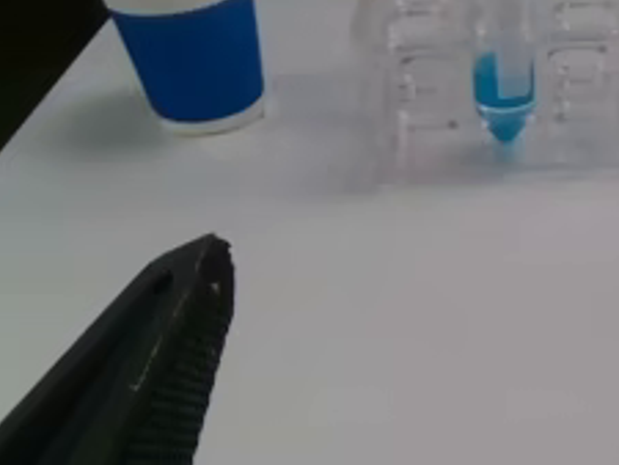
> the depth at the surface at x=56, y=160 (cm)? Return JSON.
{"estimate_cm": 49.0}
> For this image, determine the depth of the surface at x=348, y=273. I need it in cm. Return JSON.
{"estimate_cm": 37.1}
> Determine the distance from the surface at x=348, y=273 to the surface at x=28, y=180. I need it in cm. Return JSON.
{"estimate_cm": 19.0}
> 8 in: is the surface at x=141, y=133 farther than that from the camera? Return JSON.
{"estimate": true}
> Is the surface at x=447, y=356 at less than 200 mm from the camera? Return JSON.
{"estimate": false}
